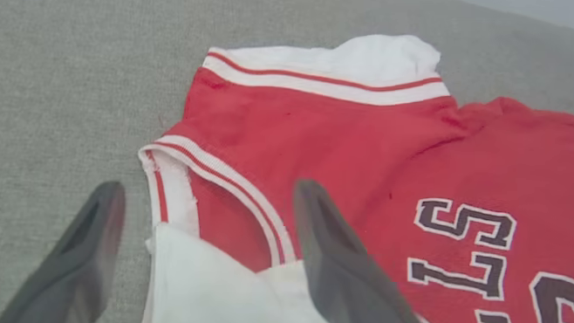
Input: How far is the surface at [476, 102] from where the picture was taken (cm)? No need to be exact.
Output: about 35 centimetres
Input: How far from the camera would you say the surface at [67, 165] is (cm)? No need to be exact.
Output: about 21 centimetres
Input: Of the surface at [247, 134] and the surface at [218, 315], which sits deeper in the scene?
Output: the surface at [247, 134]
